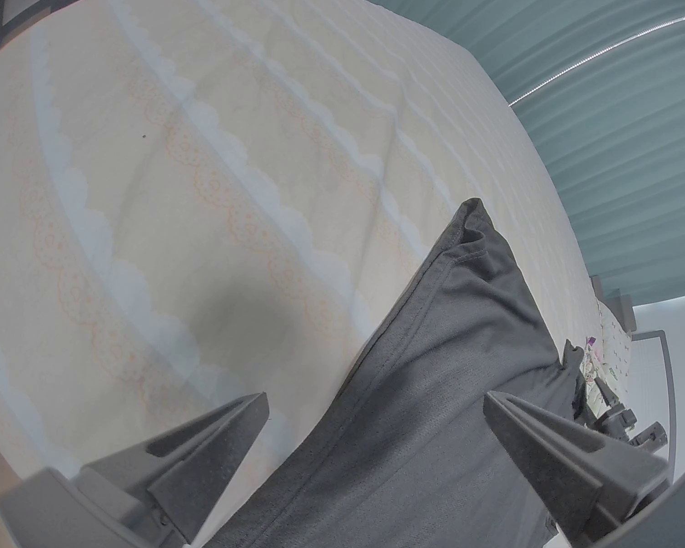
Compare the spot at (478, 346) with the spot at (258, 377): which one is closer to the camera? Going with the spot at (258, 377).
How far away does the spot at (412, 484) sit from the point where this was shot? Approximately 11.1 centimeters.
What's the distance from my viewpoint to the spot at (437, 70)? I'd estimate 35.2 centimeters.
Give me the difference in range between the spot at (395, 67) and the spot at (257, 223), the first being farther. 13.9 centimeters more distance.
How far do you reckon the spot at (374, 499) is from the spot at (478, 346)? Close to 13.7 centimeters.
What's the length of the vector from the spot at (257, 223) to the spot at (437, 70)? ~49.8 centimeters
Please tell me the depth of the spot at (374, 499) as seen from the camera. About 9.8 centimeters from the camera.
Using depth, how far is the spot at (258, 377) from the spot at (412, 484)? Estimated: 11.8 centimeters.
